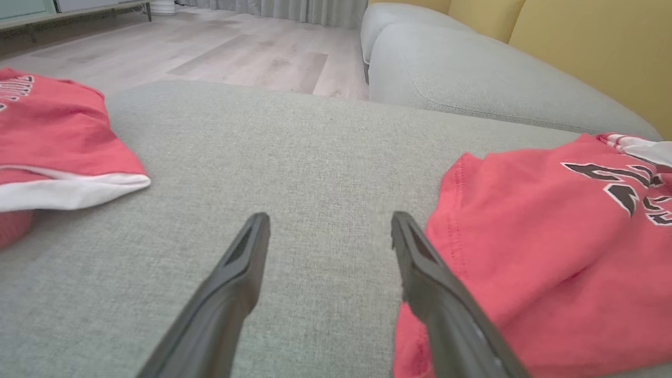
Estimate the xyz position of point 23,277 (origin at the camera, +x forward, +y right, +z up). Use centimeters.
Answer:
(14.8, -15.9, -4.5)

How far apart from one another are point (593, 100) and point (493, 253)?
0.73 metres

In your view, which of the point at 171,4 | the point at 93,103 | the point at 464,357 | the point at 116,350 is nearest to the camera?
the point at 464,357

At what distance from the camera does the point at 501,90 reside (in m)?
0.64

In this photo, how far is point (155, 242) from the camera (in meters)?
0.17

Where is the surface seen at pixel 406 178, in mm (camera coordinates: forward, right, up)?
(252, 56, 9)

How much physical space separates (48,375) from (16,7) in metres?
2.14

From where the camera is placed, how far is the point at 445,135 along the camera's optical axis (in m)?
0.34

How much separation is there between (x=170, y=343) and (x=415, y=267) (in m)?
0.06

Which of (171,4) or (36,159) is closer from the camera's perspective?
(36,159)

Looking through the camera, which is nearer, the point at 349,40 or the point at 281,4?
the point at 349,40

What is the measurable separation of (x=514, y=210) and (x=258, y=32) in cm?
283.9

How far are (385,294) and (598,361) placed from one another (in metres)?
0.10

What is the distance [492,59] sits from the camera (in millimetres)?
869

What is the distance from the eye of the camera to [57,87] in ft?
0.78

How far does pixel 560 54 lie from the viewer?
3.570 ft

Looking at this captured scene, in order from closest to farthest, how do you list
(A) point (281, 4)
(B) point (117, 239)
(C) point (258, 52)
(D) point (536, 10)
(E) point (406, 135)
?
1. (B) point (117, 239)
2. (E) point (406, 135)
3. (D) point (536, 10)
4. (C) point (258, 52)
5. (A) point (281, 4)

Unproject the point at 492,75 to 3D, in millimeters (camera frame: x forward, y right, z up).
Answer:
(709, 351, 255)

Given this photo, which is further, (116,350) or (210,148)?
(210,148)

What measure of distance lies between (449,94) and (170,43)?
200.3 centimetres

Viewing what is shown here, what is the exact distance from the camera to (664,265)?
7.37 inches

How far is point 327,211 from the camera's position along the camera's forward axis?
21.0 cm

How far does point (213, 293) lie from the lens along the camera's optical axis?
0.07 meters
